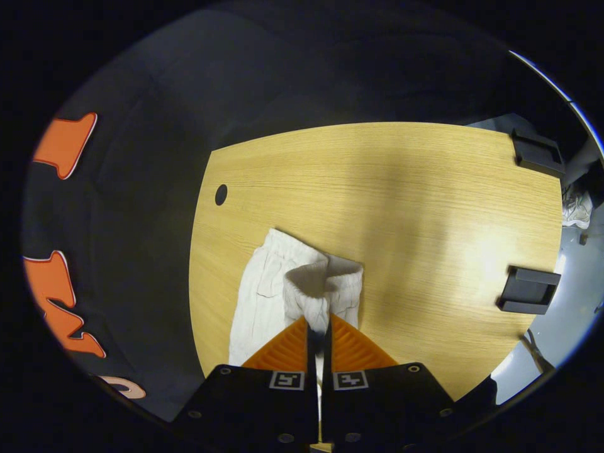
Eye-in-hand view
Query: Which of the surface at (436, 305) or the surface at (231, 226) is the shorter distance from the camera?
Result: The surface at (436, 305).
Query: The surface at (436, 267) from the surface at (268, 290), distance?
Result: About 24.7 centimeters.
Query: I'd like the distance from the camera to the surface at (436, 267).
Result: About 18.3 centimeters.
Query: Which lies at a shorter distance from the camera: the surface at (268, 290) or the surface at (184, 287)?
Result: The surface at (268, 290).
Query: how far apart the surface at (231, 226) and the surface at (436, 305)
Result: About 38.2 centimeters.
